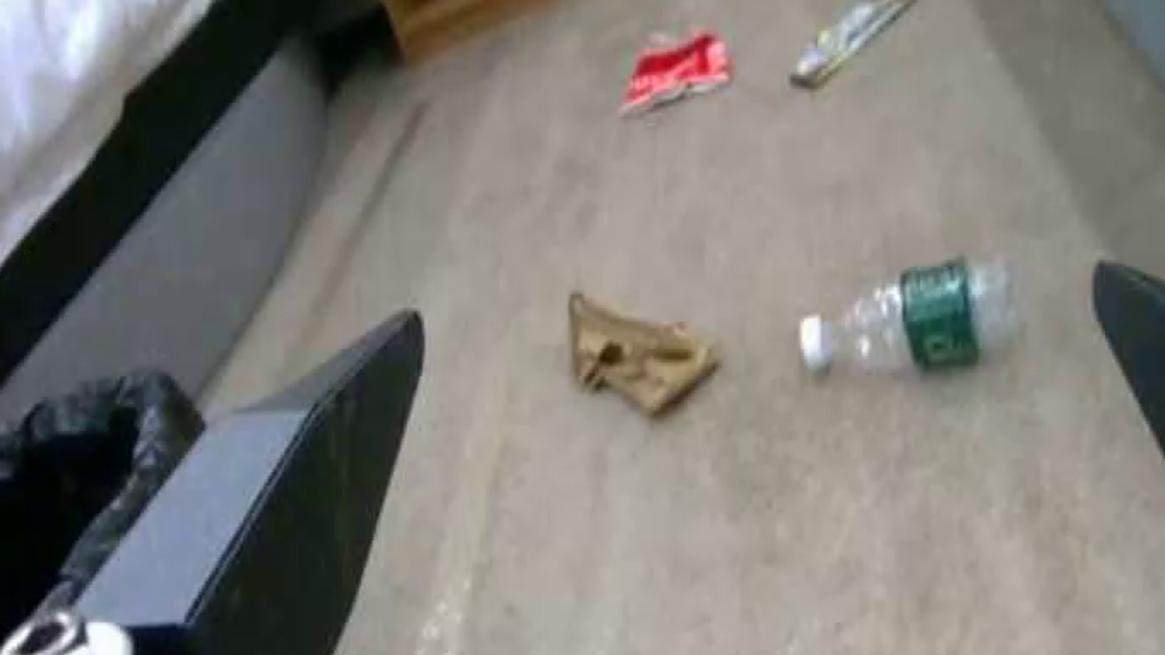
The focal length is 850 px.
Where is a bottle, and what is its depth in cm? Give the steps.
Location: (936, 317)
Edges: (800, 335), (1012, 306)
Size in pixels = sqrt((1012 - 800)^2 + (335 - 306)^2) = 214 px
Physical size ≈ 17.3 cm
Depth = focal length * physical size / size in pixels = 850 * 17.3 / 214 = 68.7 cm
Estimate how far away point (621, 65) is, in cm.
140.8
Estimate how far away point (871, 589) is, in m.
0.587
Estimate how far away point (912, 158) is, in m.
0.927
